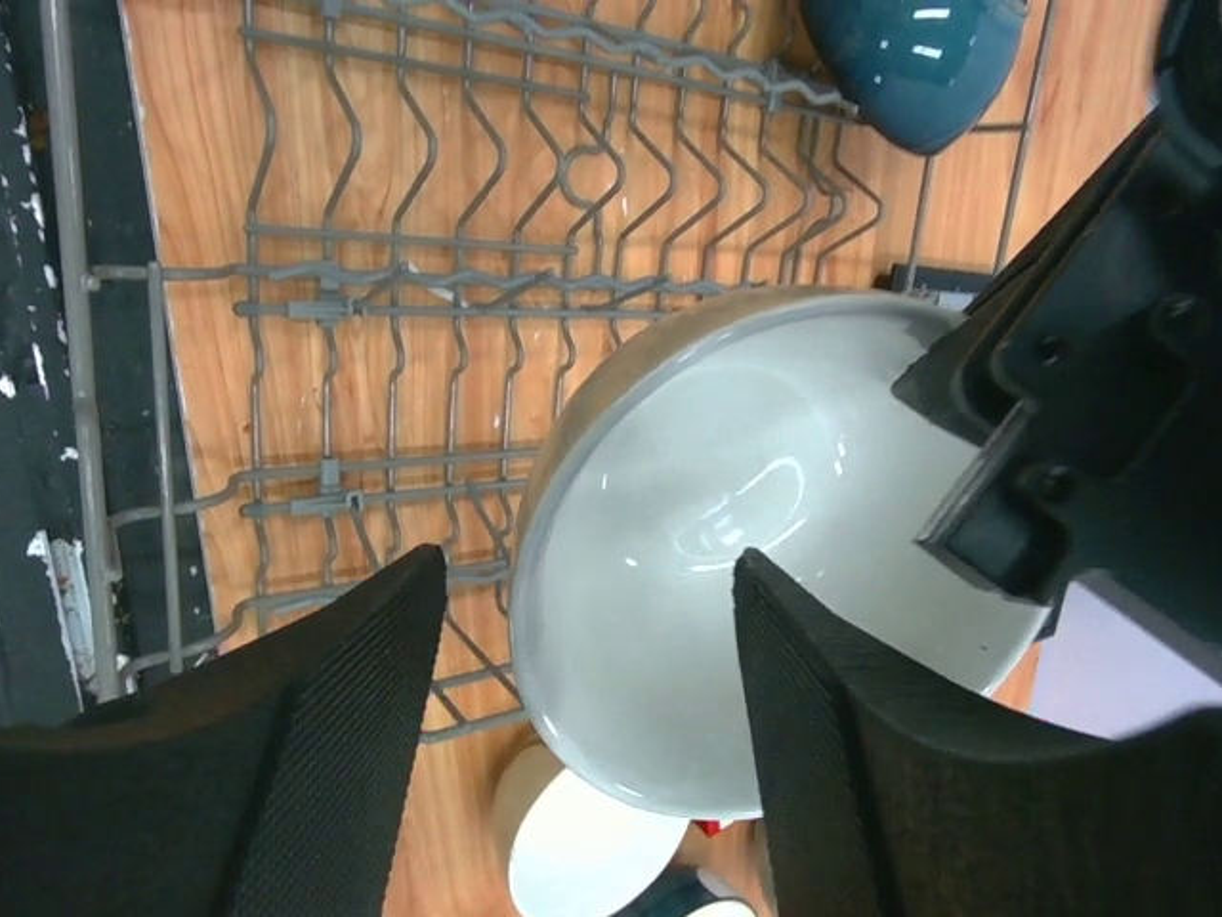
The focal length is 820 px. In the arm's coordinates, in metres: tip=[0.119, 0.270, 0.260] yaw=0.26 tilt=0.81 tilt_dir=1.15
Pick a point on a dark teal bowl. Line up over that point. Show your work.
Dark teal bowl: at (915, 56)
Spot straight below the gripper: (547, 537)
Offset right in the image ≈ 0.267 m
Offset up in the image ≈ 0.136 m
Image right, in the arm's axes = (cos(yaw), sin(yaw)) = (cos(0.26), sin(0.26)) = (0.966, 0.257)
Image up, in the arm's axes = (-sin(yaw), cos(yaw)) = (-0.257, 0.966)
Move = offset right · image right + offset up · image up = 0.267 · (0.966, 0.257) + 0.136 · (-0.257, 0.966) = (0.223, 0.200) m
Goal = tip + move = (0.119, 0.270) + (0.223, 0.200) = (0.342, 0.470) m
Length of the move = √(0.223² + 0.200²) = 0.300 m
Already lined up (within 0.02 m)? 0.300 ≥ 0.02, so no
